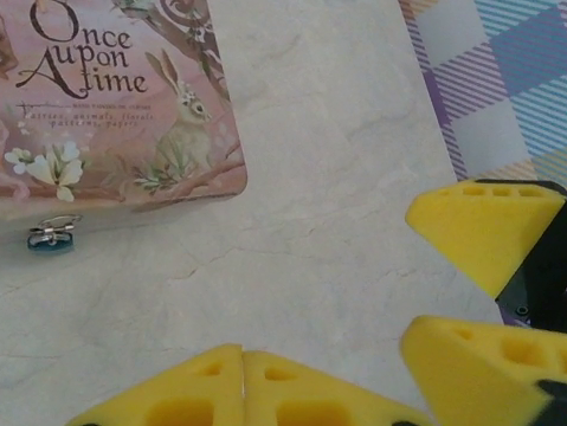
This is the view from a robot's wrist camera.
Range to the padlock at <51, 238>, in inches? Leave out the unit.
9.6
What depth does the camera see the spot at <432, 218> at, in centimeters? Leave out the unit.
22.2
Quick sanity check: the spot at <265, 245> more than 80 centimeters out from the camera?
no
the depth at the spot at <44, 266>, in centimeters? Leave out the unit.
28.8
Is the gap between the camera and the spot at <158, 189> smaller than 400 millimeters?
yes
